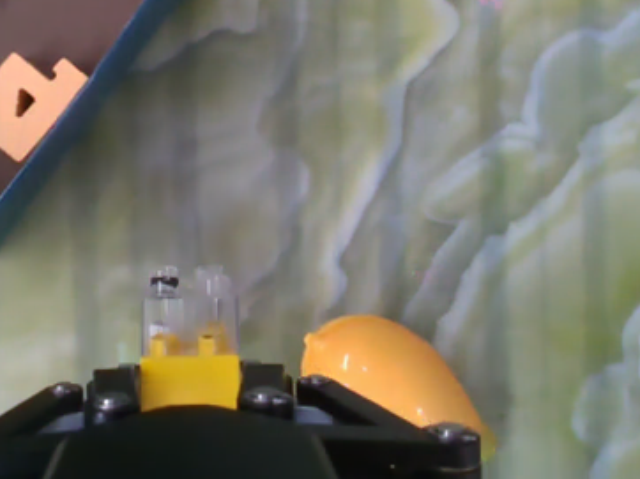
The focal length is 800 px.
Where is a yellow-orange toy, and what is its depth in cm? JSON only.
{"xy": [365, 350], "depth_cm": 27.8}
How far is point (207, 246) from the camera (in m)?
0.308
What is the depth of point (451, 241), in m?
0.312
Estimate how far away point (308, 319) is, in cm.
31.0
